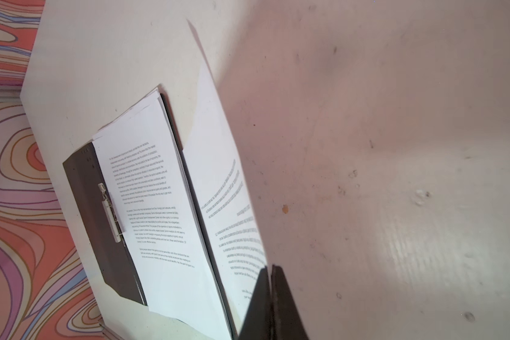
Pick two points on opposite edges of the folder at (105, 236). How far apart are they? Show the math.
True span ≈ 31.7 cm
Endpoints: (76, 150), (126, 298)
Apparent span = sqrt((126 - 76)^2 + (298 - 150)^2) = 156 px
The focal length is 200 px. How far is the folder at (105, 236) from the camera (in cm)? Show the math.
Distance = focal length * true span / apparent span = 200 * 31.7 / 156 = 40.6 cm
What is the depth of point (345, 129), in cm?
13.4
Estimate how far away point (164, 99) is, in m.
0.23
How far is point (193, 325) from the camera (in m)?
0.32
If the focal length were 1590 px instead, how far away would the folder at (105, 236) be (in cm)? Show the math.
Distance = focal length * true span / apparent span = 1590 * 31.7 / 156 = 323.1 cm
